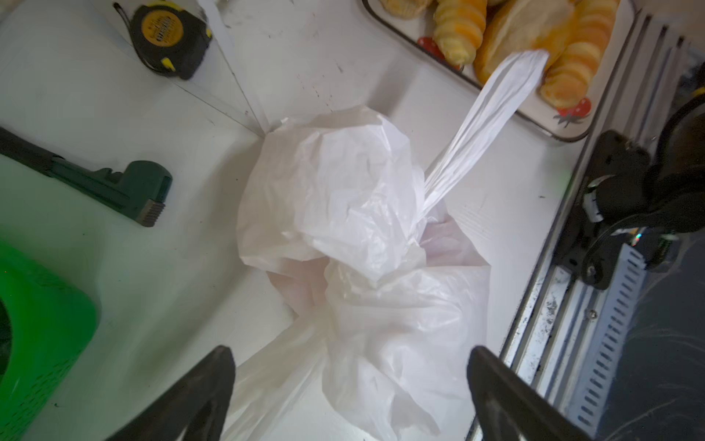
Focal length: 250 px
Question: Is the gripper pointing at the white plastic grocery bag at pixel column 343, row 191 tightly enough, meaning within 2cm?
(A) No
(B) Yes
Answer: A

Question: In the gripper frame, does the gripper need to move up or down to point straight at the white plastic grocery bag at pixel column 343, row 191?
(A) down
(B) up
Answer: B

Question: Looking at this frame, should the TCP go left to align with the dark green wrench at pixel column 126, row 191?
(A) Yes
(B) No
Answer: A

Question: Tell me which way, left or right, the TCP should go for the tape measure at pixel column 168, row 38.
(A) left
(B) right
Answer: A

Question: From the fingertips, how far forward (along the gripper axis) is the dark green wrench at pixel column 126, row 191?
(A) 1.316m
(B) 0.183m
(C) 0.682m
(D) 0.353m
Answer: B

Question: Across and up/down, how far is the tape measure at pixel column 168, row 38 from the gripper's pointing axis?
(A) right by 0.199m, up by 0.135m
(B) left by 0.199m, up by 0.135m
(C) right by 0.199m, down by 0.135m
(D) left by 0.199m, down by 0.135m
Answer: B

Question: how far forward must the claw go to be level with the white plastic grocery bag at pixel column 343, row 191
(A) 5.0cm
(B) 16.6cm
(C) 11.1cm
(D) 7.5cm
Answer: A

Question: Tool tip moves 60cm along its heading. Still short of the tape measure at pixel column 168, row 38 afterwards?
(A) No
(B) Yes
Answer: A

